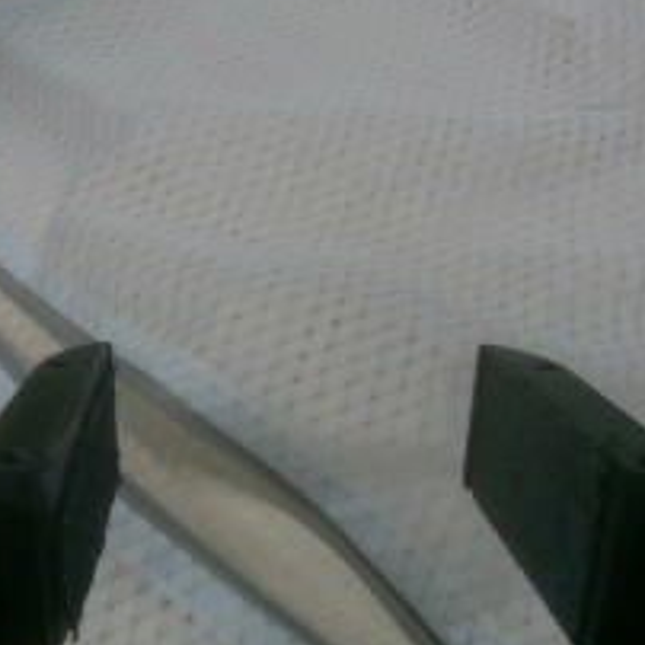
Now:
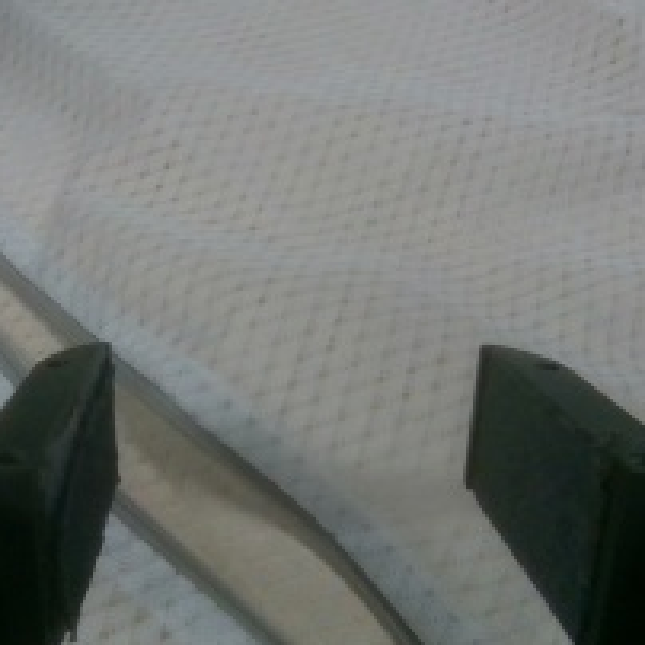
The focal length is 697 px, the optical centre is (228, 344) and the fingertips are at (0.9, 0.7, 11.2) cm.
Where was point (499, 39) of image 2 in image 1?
[460, 48]
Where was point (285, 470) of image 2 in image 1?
[270, 447]
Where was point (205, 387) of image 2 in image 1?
[194, 375]
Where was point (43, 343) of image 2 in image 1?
[44, 346]
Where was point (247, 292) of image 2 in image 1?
[231, 288]
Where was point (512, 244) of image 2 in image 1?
[478, 233]
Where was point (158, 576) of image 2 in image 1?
[158, 548]
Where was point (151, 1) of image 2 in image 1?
[134, 31]
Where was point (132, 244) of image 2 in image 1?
[123, 252]
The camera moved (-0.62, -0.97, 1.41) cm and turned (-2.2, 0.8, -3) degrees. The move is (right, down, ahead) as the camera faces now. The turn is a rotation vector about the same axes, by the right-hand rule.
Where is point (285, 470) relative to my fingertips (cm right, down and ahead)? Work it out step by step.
Same point in image 1: (270, 447)
Lens distortion: small
Corrected for the turn = (270, 447) rotated by (2.2, -0.8, 3) degrees = (255, 422)
Parallax in y = 422 - 470 = -48 px
Pixels from centre = 422 - 344 = 78 px
Depth = (focal length × move down - pixels from centre × move ahead) / parallax = (697 × (-0.97) - 78 × 1.41) / (-48) = (-676.09 - 109.98) / (-48) = -786.07 / (-48) = 16.4 cm
Right of the camera = (x - centre x) × depth / focal length = (285 - 228) × 16.4 / 697 = 1.3 cm
Down from the camera = (y - centre y) × depth / focal length = (470 - 344) × 16.4 / 697 = 3.0 cm
From the fingertips = (right, down, depth) - fingertips = (1.3, 3.0, 16.4) - (0.9, 0.7, 11.2) = (0.4, 2.3, 5.2) cm
Is that point where the fingertips would close? no
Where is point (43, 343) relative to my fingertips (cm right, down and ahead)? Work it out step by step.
Same point in image 1: (44, 346)
Lens distortion: small
Corrected for the turn = (44, 346) rotated by (2.2, -0.8, 3) degrees = (34, 309)
Parallax in y = 309 - 343 = -34 px
Pixels from centre = 309 - 344 = -35 px
Depth = (focal length × move down - pixels from centre × move ahead) / parallax = (697 × (-0.97) - (-35) × 1.41) / (-34) = (-676.09 - (-49.35)) / (-34) = -626.74 / (-34) = 18.4 cm
Right of the camera = (x - centre x) × depth / focal length = (43 - 228) × 18.4 / 697 = -4.9 cm
Down from the camera = (y - centre y) × depth / focal length = (343 - 344) × 18.4 / 697 = 0.0 cm
From the fingertips = (right, down, depth) - fingertips = (-4.9, 0.0, 18.4) - (0.9, 0.7, 11.2) = (-5.8, -0.7, 7.2) cm
Is that point where the fingertips would close? no
